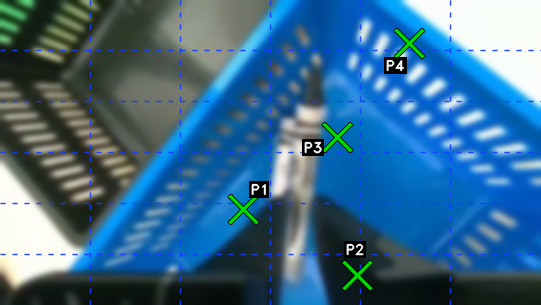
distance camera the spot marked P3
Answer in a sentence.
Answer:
In camera coordinates, the spot marked P3 has a depth of 5.4 inches.
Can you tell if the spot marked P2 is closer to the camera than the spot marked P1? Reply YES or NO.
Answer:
YES
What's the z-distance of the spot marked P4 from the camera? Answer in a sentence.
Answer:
The spot marked P4 lies at roughly 3.3 inches from the camera.
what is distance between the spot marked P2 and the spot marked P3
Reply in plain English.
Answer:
Straight-line distance, the spot marked P2 to the spot marked P3: 3.1 inches.
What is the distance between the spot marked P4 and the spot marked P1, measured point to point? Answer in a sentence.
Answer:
A straight line from the spot marked P4 to the spot marked P1 would be 4.0 inches long.
